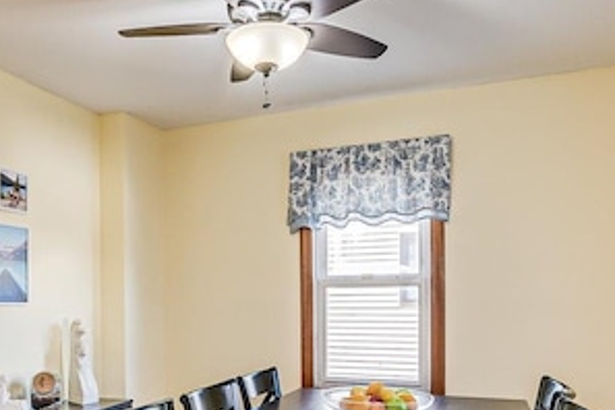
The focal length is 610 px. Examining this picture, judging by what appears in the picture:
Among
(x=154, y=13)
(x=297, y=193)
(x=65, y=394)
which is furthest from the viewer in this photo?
(x=297, y=193)

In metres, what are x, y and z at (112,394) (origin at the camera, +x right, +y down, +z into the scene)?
(-1.26, 1.22, 3.66)

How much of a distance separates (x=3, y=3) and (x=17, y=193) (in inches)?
42.8

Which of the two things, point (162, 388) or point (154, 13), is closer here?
point (154, 13)

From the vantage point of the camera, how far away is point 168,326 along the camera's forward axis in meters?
4.21

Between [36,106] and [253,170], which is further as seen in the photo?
[253,170]

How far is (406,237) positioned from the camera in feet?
12.6

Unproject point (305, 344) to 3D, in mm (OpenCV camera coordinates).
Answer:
(-21, 918, 3864)

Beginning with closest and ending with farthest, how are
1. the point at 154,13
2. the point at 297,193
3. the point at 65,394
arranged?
the point at 154,13
the point at 65,394
the point at 297,193

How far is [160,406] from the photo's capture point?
1948 mm

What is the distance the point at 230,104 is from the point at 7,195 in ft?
4.84

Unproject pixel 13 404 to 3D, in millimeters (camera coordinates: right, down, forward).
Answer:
(-1474, 995, 2784)

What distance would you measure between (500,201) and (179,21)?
6.74 ft

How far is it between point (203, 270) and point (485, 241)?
6.08 feet

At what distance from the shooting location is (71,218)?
3663mm

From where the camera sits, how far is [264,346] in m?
3.97

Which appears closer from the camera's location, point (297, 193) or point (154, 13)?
point (154, 13)

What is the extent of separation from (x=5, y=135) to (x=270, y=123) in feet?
5.53

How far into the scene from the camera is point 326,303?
12.9 ft

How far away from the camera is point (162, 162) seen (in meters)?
4.40

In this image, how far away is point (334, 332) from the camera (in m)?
3.88

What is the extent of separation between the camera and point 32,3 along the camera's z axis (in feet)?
8.39

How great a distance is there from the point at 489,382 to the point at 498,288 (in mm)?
541
